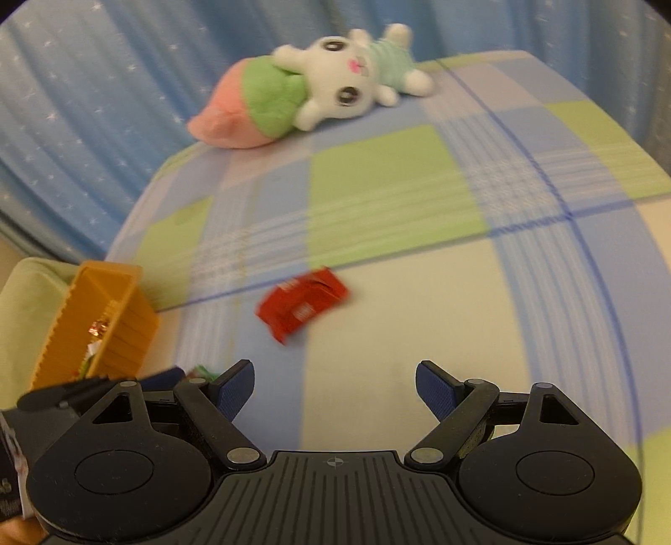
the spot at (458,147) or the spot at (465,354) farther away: the spot at (458,147)
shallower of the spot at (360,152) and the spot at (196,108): the spot at (360,152)
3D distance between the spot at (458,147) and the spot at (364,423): 10.5 inches
